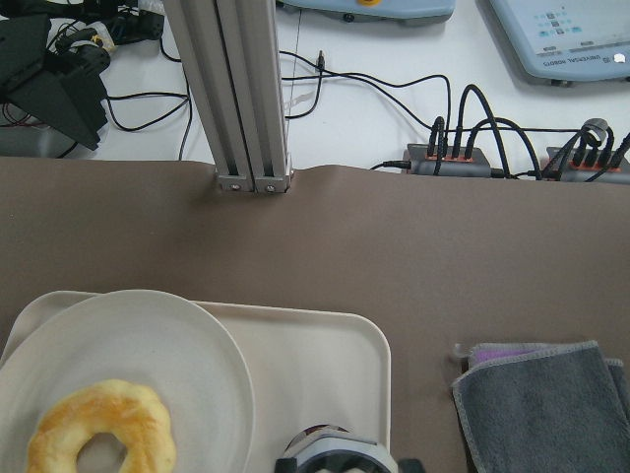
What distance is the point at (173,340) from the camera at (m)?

0.369 m

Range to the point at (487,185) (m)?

0.442 m

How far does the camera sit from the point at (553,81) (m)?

0.633 m

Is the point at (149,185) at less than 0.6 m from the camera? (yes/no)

yes

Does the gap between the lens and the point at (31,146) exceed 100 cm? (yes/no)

no

